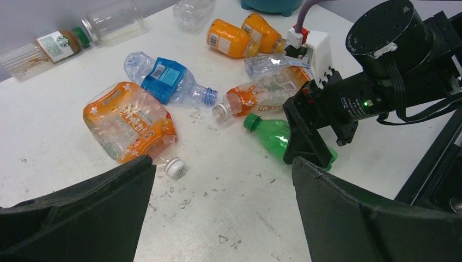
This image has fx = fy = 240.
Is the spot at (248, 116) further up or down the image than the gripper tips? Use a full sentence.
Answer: The spot at (248, 116) is further up in the image.
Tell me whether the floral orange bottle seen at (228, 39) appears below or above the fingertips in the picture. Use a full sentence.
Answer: In the picture, the floral orange bottle seen at (228, 39) is above the fingertips.
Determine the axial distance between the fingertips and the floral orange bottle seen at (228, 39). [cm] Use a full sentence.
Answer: The forward distance from the fingertips along the gripper's axis to the floral orange bottle seen at (228, 39) is 40.0 centimeters.
